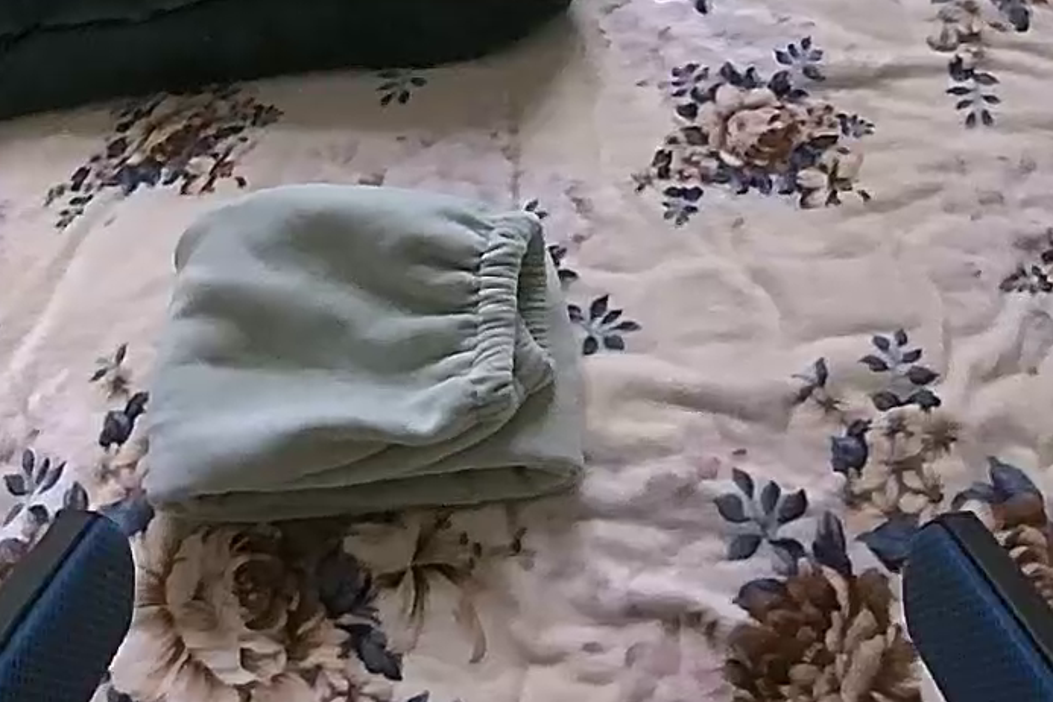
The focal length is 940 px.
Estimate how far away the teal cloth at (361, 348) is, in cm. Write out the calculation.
Actual size: about 25.0 cm
Edge pixels: (358, 187), (366, 512)
Size in the image = sqrt((366 - 358)^2 + (512 - 187)^2) = 325 px
Distance from the camera = focal length * actual size / size in the image = 940 * 25.0 / 325 = 72.3 cm
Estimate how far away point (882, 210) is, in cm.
84.5
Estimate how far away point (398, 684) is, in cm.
61.4
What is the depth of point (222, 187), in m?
0.90
